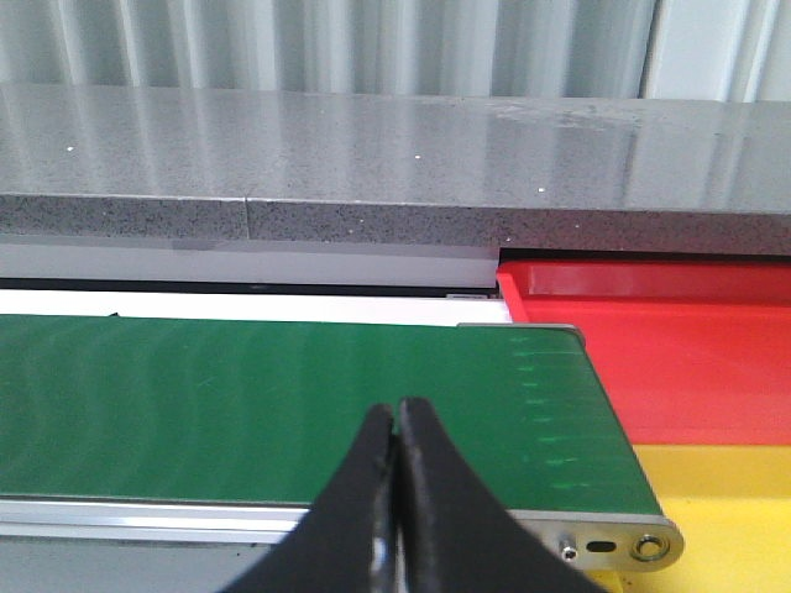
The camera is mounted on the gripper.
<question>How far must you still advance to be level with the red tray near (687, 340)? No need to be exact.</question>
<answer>34 centimeters</answer>
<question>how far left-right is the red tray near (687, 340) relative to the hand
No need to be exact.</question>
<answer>24 centimeters right</answer>
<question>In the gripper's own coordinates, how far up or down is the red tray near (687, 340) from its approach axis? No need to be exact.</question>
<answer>14 centimeters down</answer>
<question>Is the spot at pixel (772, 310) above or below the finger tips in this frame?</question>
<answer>above</answer>
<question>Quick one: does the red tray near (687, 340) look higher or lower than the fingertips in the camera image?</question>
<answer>higher</answer>
